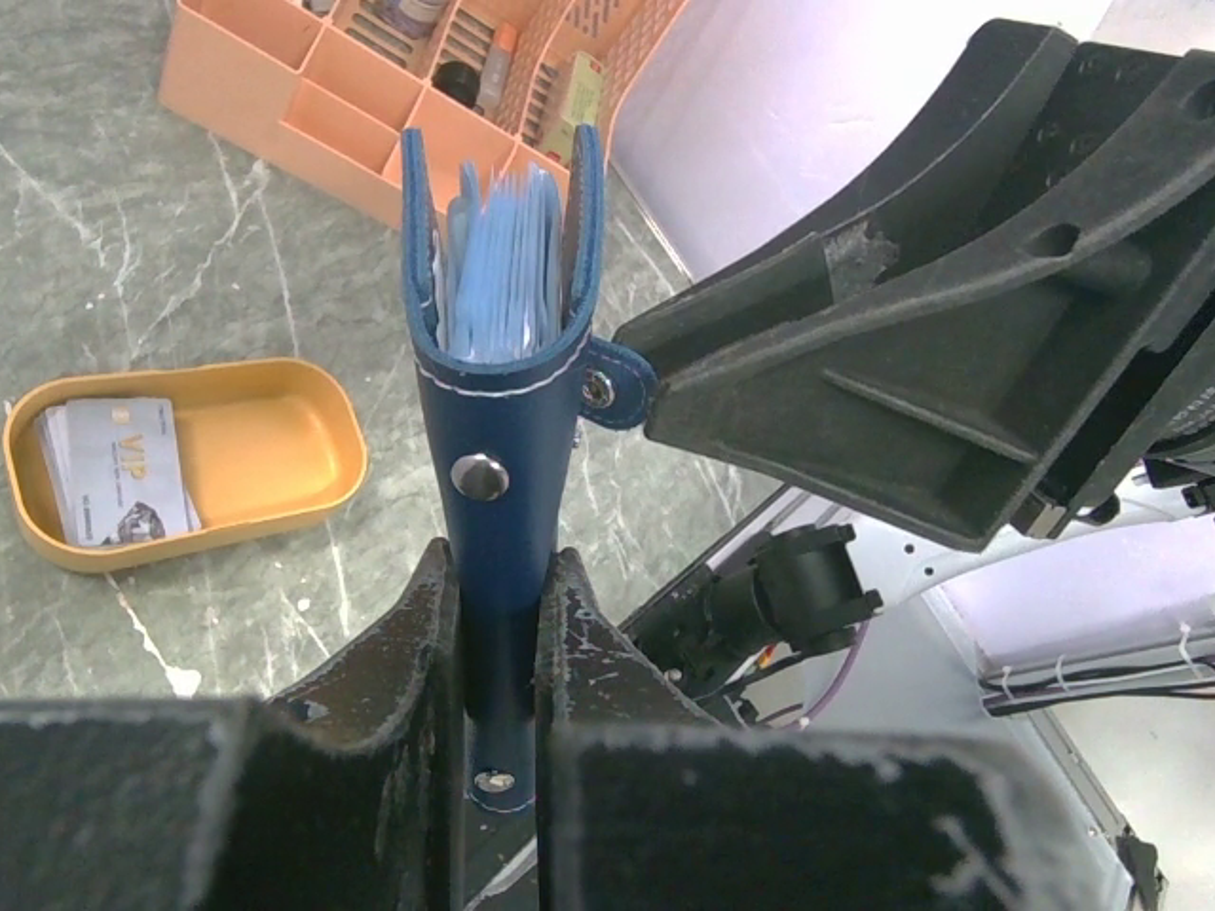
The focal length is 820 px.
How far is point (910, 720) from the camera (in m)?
0.748
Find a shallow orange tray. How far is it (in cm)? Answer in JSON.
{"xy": [266, 426], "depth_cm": 52.7}
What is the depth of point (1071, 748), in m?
0.871
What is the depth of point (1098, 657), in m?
0.749
